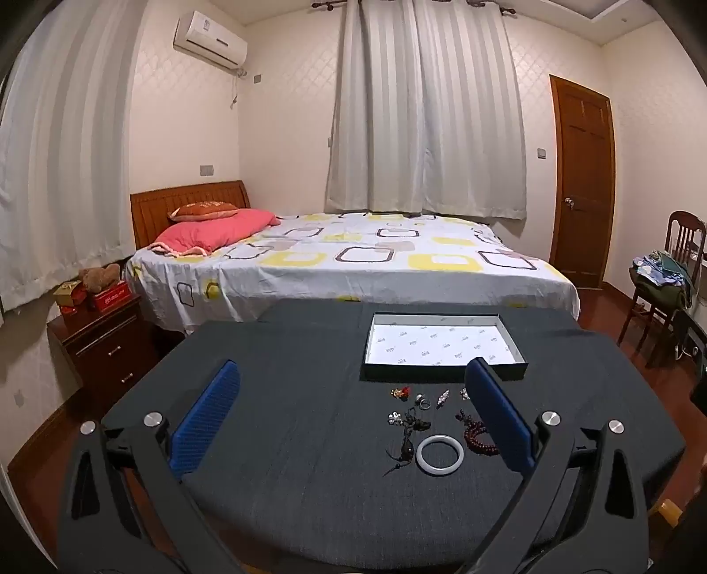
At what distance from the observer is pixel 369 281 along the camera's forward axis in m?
0.879

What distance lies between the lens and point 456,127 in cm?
176.8

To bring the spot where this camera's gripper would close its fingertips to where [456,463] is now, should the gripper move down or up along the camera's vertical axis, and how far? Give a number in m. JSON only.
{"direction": "down", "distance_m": 0.209}

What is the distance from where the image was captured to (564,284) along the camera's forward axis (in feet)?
2.420

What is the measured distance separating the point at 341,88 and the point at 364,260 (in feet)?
5.708

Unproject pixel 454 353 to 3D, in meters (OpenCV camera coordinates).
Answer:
(0.216, 0.147, 0.544)

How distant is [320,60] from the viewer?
179.0cm

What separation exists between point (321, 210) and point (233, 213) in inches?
34.29

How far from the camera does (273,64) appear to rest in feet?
6.038

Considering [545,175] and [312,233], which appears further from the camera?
[545,175]

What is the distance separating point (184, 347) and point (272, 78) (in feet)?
8.128

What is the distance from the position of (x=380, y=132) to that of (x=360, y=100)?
348 mm

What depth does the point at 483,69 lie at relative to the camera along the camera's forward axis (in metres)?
1.524

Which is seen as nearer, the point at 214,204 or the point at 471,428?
the point at 471,428

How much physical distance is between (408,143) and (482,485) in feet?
7.088

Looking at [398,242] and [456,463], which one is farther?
[398,242]

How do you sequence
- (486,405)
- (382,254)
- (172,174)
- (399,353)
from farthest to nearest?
(172,174), (382,254), (399,353), (486,405)

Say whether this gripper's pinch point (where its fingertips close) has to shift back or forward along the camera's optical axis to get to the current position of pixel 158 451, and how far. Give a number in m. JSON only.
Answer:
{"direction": "back", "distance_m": 0.079}

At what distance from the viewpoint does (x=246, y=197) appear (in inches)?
92.74

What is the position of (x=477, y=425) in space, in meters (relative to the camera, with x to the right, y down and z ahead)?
(0.197, 0.222, 0.359)

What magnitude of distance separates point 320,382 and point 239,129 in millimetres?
2554

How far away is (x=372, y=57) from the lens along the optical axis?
5.373 ft

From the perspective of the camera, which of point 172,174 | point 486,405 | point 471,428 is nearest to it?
point 486,405

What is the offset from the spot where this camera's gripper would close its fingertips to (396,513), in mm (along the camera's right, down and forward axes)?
(53, 241, 110)

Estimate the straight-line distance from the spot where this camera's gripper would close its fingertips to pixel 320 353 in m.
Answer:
0.461

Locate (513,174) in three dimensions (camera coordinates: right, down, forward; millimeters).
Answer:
(1308, -907, 1813)

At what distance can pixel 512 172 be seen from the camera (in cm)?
180.9
